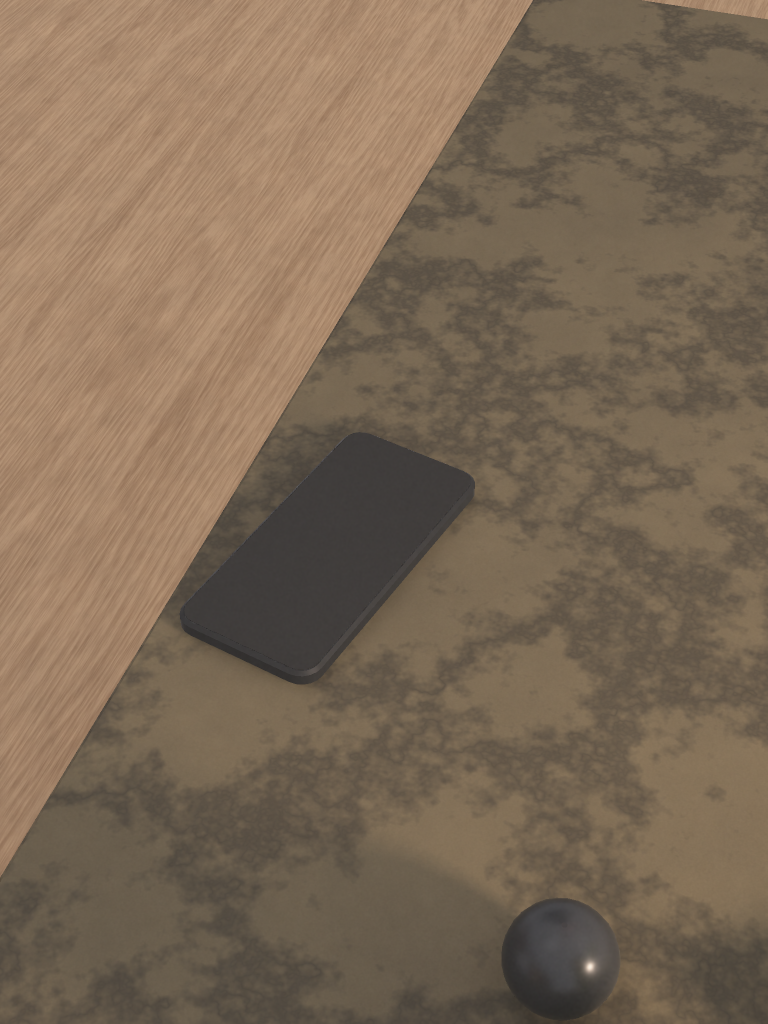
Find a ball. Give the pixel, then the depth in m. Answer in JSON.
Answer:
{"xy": [560, 959], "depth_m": 0.562}

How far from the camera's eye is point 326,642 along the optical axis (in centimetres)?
70.3

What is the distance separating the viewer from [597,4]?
111.9cm

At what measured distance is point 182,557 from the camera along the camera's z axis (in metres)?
2.026

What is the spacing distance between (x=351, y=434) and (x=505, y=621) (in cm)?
12.9

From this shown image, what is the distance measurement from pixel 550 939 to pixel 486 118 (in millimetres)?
584

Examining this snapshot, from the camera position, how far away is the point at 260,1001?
59.3 cm

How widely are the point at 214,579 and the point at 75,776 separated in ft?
0.356

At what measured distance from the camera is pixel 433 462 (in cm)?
78.2

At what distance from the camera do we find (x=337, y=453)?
0.787 metres

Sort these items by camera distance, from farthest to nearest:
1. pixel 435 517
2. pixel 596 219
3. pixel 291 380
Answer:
pixel 291 380, pixel 596 219, pixel 435 517

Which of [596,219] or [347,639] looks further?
[596,219]

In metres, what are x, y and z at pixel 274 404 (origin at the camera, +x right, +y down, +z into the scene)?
(-0.141, -0.138, 2.229)

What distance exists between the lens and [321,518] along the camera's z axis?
0.756 meters

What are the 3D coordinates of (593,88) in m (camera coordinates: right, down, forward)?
(0.126, -0.255, 1.041)

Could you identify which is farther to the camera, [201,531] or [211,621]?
[201,531]

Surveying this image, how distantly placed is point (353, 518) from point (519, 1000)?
0.248 metres

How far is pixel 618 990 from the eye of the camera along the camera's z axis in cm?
59.5
